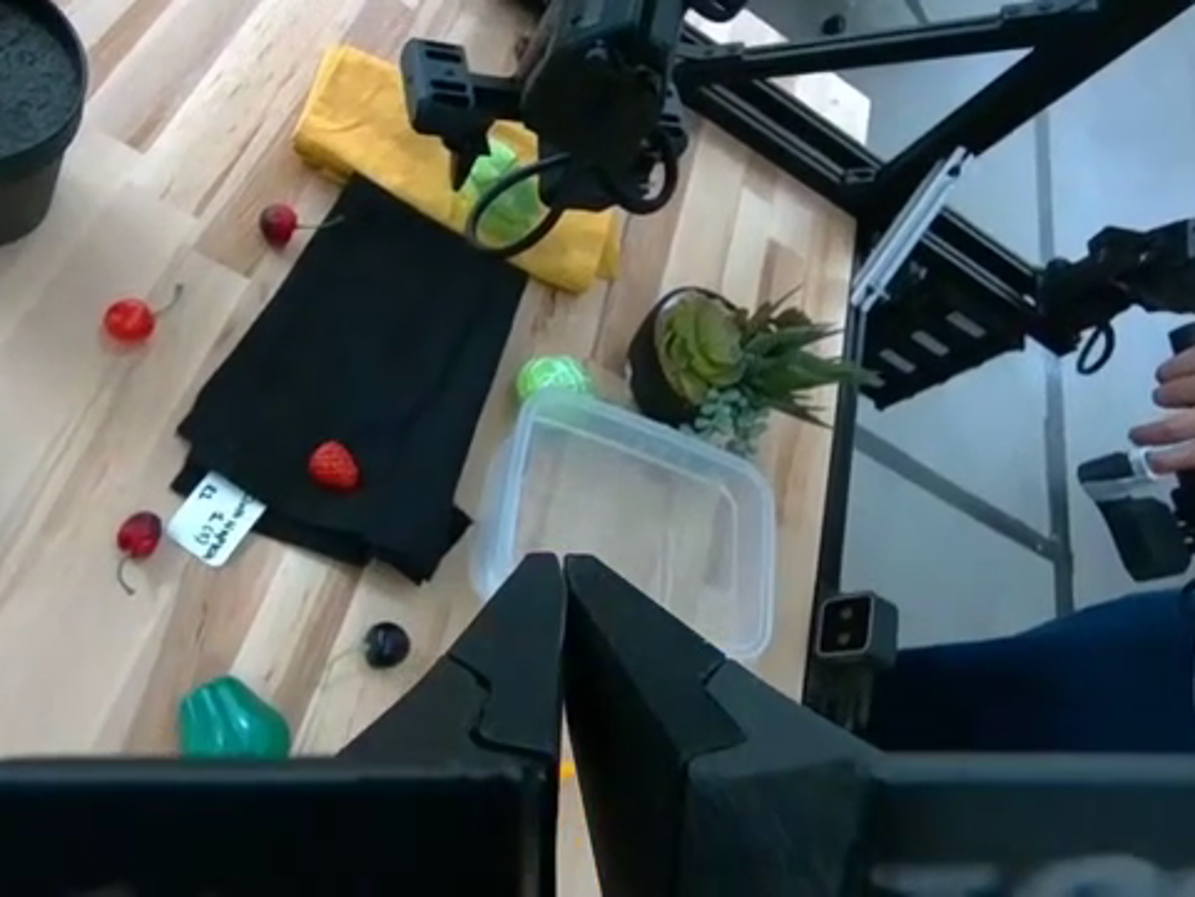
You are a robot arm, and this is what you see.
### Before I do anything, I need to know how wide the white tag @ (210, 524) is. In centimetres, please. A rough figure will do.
Around 4 cm.

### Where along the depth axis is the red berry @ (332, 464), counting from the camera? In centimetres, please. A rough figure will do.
Around 45 cm.

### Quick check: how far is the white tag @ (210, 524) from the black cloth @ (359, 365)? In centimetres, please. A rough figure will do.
Around 13 cm.

